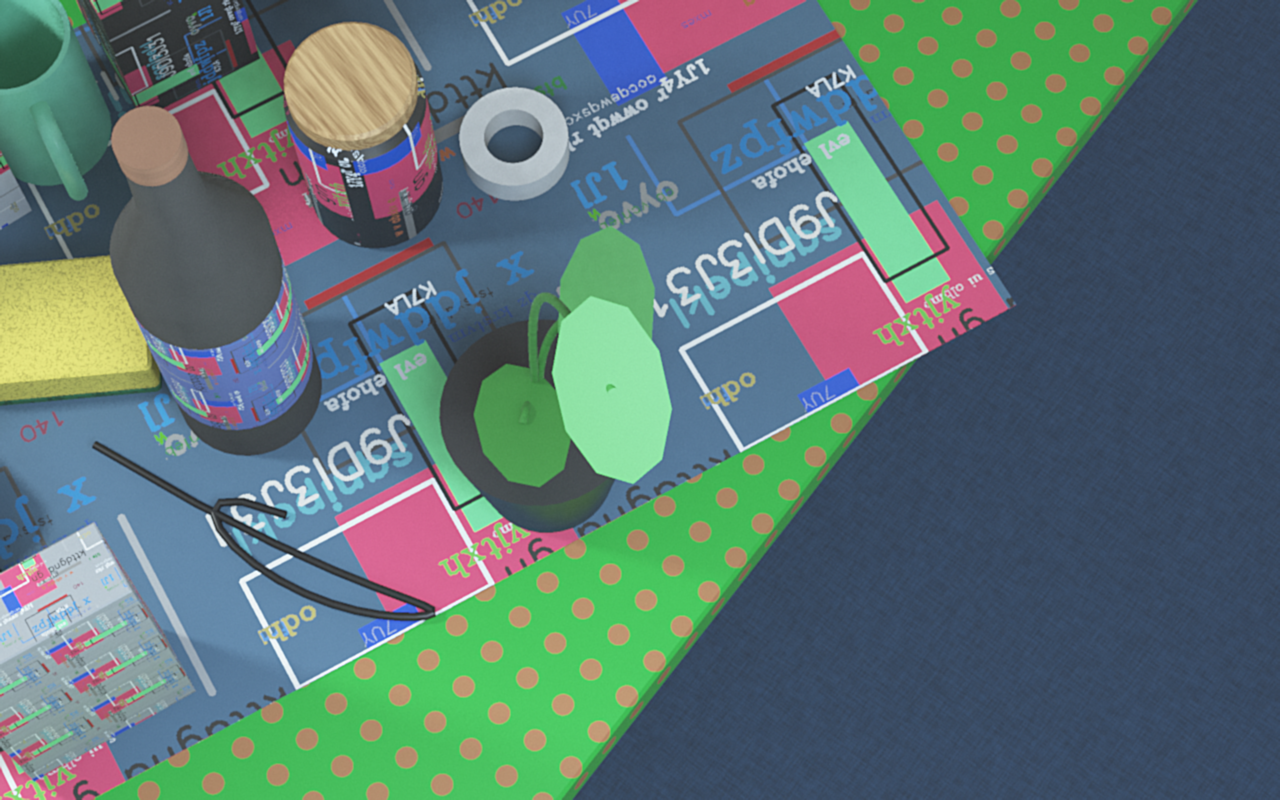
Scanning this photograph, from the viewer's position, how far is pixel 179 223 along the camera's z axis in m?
1.286

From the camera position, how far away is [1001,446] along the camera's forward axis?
2395mm

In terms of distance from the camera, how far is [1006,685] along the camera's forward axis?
232.3cm

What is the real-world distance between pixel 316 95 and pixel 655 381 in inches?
14.87

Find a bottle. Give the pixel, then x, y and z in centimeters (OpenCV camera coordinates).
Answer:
(210, 293), at (-19.6, -4.9, 132.3)

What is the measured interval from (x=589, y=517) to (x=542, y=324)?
4.49 inches

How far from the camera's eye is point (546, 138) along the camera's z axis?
1.546m

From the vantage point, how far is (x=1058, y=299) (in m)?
2.440

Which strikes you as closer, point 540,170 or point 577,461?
point 577,461

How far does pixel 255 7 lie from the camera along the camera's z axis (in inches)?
62.98

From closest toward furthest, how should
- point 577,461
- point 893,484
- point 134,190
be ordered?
1. point 134,190
2. point 577,461
3. point 893,484

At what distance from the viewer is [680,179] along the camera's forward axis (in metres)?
1.557

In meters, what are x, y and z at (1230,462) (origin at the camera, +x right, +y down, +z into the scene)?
(0.487, 0.052, 2.386)

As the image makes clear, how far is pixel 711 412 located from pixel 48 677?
1.235 feet

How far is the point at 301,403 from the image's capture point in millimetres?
1484

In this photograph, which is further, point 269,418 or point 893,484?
point 893,484

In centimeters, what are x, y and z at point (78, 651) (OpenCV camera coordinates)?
(-25.8, 11.5, 132.7)

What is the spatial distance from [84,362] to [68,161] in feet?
0.339
